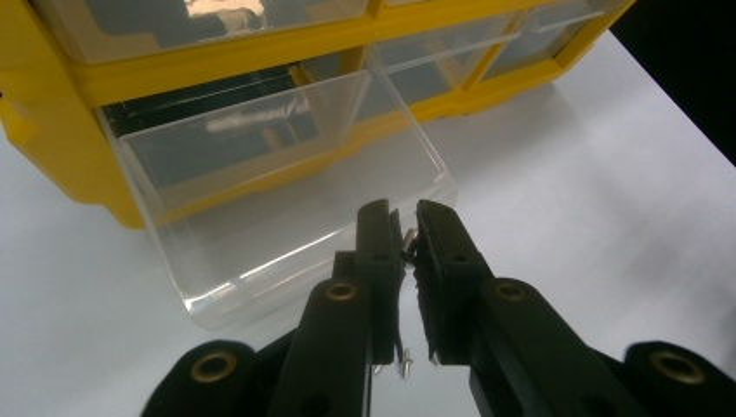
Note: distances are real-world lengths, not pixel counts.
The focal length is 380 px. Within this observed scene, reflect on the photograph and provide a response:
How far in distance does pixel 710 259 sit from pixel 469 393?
0.27 meters

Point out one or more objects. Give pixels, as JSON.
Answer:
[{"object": "small metal screw", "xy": [405, 242]}]

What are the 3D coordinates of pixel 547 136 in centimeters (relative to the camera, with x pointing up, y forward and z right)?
(6.6, 34.4, 16.4)

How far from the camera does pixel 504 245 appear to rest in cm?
28.6

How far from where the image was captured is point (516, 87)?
32.6 cm

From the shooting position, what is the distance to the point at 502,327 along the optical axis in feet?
0.21

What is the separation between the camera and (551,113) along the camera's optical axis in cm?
35.6

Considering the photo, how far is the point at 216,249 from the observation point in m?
0.23

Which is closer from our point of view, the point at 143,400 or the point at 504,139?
the point at 143,400

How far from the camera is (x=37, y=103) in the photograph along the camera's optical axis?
0.370 feet

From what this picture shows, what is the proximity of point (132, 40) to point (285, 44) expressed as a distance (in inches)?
2.15

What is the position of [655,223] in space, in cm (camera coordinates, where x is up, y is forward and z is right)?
(-1.3, 33.6, 25.9)

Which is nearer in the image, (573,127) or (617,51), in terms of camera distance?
(573,127)

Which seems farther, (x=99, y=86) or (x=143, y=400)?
(x=143, y=400)

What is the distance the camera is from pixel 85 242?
0.21 metres

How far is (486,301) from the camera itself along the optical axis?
7.0 centimetres

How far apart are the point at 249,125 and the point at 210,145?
0.77 inches

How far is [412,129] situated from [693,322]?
0.31 meters
